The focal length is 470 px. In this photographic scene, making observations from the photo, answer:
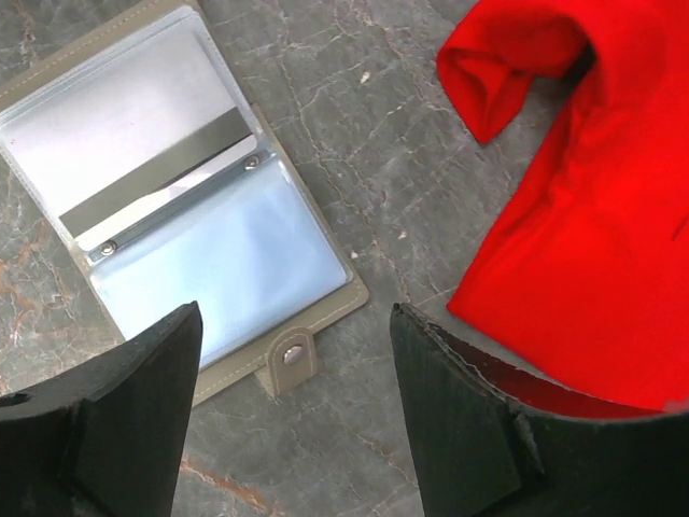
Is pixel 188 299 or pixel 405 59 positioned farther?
pixel 405 59

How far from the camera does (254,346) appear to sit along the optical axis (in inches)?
8.27

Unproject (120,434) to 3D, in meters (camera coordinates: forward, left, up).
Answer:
(0.076, 0.039, -0.030)

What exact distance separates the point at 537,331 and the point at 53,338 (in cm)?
21.9

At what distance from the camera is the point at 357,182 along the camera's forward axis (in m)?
0.21

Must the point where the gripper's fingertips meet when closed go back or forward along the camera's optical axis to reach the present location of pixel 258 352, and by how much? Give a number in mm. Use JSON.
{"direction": "forward", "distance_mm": 62}

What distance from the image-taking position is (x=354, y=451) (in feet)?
0.73

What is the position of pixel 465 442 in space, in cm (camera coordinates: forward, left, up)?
(8.3, -2.1, -3.2)

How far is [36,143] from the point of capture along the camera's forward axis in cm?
17.0

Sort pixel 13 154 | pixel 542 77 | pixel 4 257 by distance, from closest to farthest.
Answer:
pixel 13 154 → pixel 4 257 → pixel 542 77

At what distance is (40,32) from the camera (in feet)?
0.61

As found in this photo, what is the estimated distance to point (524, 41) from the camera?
7.25 inches

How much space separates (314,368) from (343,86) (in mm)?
128

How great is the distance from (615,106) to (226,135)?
147 mm

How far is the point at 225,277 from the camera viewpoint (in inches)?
7.60

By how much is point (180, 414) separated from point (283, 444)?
0.11 meters

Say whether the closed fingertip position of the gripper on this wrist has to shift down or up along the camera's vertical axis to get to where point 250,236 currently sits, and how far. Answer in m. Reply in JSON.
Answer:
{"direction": "up", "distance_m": 0.027}

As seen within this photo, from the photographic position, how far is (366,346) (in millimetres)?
219

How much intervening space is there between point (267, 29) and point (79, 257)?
0.13 meters

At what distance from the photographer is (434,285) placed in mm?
221

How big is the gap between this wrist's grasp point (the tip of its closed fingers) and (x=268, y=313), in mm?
51

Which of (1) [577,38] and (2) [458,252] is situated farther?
(2) [458,252]

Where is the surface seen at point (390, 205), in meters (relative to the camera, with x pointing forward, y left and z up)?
(0.215, -0.020, 0.024)

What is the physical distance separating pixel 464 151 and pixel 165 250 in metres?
0.14

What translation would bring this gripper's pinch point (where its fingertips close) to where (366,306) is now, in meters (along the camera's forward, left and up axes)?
(0.069, -0.026, -0.005)

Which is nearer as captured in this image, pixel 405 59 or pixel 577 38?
pixel 577 38

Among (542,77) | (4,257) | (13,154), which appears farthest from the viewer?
(542,77)
